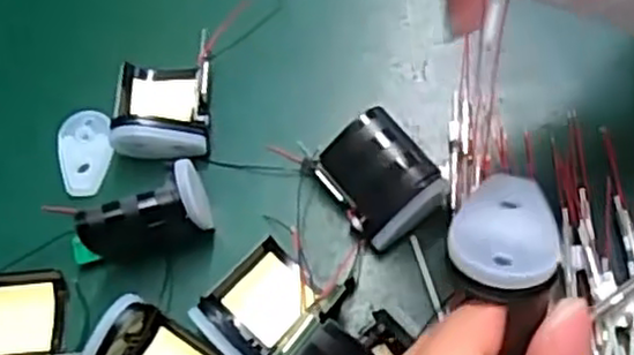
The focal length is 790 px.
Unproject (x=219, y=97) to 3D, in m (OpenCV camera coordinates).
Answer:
(-0.038, -0.032, 0.321)

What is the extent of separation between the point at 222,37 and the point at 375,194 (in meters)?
0.096

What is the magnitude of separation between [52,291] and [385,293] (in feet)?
0.399

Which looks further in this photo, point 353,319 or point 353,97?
point 353,97

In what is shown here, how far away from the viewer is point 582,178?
29.3 cm

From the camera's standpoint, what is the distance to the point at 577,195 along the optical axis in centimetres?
29.1

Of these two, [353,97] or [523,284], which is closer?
[523,284]

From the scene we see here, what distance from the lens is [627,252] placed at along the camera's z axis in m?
0.277

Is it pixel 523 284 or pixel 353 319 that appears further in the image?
pixel 353 319

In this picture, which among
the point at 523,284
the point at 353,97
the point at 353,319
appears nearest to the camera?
the point at 523,284

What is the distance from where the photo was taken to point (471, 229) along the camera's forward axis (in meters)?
0.160

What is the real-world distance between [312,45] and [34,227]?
0.130 m

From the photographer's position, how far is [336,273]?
0.294 meters

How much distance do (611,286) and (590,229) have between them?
24 mm

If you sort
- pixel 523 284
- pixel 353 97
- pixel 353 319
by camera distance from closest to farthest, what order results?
pixel 523 284 < pixel 353 319 < pixel 353 97

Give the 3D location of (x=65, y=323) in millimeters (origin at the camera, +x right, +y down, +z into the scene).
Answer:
(-91, 53, 296)

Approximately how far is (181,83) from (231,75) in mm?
22

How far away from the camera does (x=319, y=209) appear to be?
30.5cm

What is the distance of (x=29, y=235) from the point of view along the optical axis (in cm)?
31.1

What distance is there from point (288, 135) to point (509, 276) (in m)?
0.181

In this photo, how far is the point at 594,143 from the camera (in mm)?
295

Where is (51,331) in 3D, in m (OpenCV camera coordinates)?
(-0.095, 0.056, 0.294)

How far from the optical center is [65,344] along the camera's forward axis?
0.962 feet
